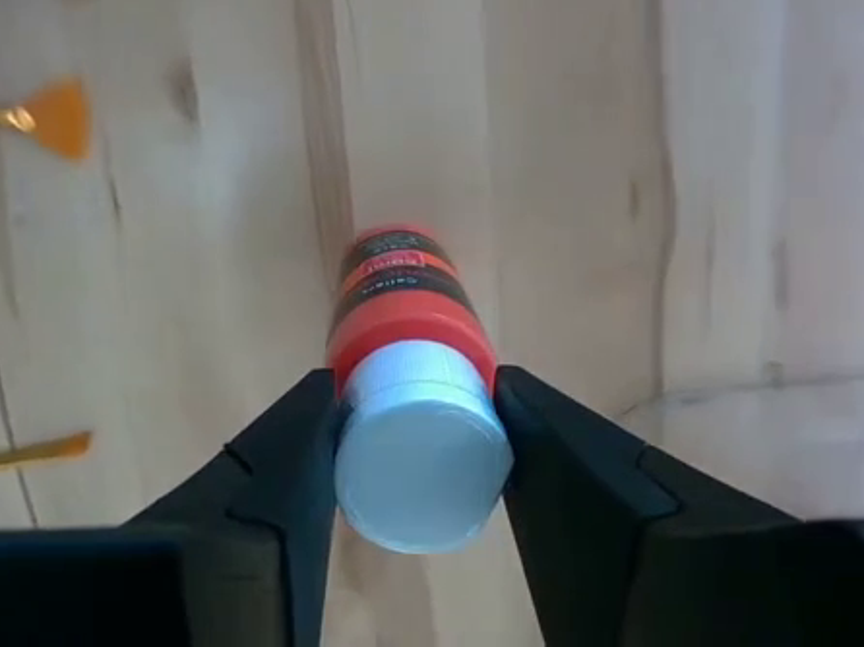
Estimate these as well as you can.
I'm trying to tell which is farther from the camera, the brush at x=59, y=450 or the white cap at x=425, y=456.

The brush

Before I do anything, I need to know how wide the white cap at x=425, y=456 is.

2.4 cm

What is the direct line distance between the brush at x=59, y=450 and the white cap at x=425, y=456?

18.2 cm

